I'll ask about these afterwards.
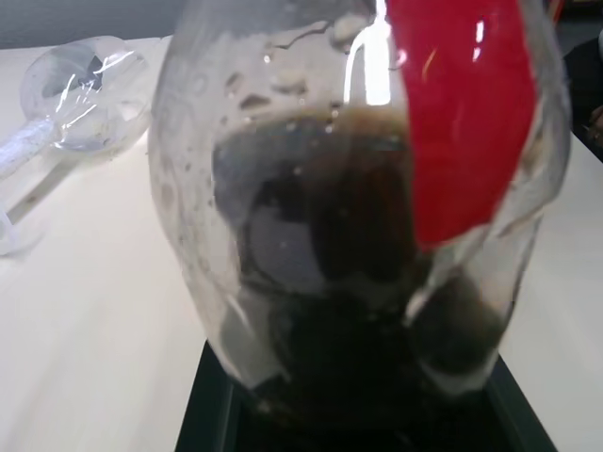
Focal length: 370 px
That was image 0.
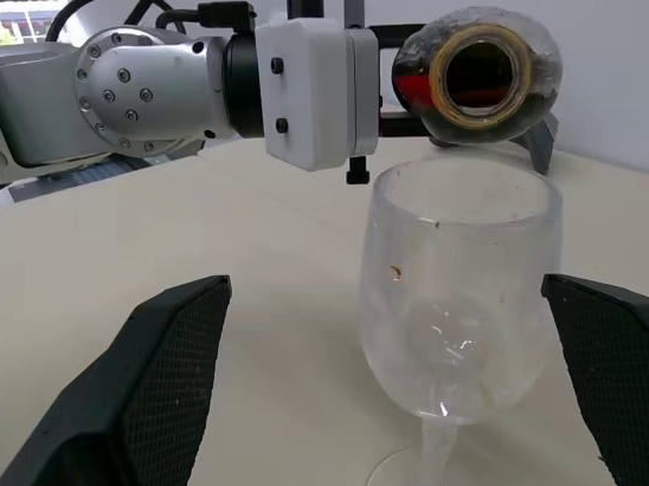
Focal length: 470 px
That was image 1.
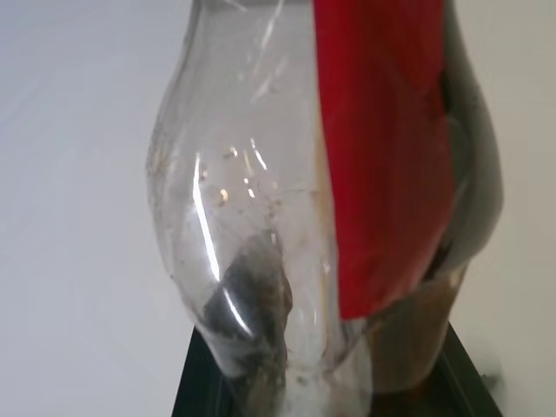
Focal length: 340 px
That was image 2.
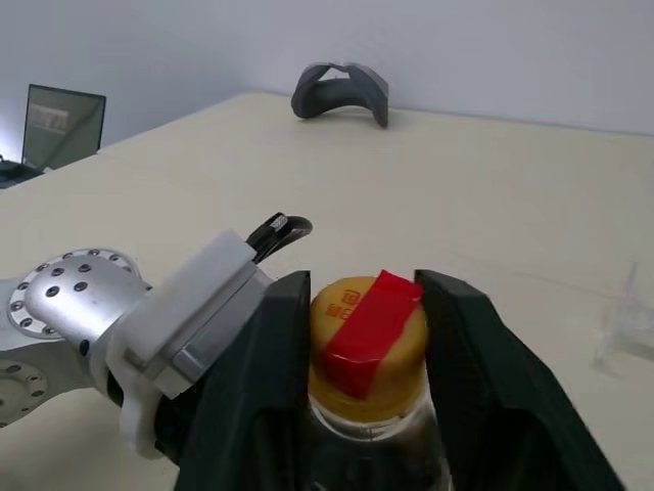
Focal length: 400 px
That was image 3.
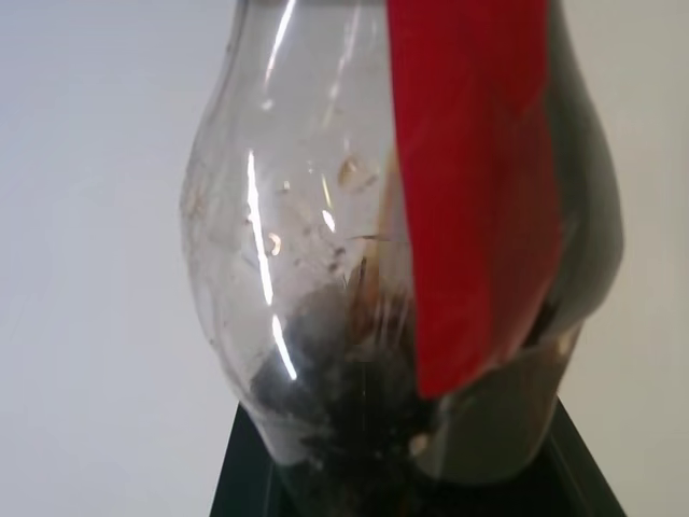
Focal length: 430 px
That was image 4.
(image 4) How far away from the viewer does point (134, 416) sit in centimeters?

28.0

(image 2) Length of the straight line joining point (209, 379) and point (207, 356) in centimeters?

0.4

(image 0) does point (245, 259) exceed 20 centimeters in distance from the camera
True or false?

false

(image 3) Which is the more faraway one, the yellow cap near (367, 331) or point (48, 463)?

point (48, 463)

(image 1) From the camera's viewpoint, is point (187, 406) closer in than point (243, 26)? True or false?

true

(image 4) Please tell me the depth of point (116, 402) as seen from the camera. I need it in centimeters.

27.7

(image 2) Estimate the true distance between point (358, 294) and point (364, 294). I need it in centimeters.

0.4

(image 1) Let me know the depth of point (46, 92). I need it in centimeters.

21.2

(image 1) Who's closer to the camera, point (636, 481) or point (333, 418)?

point (636, 481)

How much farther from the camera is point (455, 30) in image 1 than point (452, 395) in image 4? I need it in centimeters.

8.4

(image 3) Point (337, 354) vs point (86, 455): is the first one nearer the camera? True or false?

true

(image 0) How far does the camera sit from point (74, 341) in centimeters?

15.4

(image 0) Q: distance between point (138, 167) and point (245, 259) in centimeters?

17.6

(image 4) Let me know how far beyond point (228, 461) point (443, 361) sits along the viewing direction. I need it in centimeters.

3.6

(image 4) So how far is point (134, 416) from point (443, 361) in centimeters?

25.7

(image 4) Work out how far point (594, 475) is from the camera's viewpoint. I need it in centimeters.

6.5

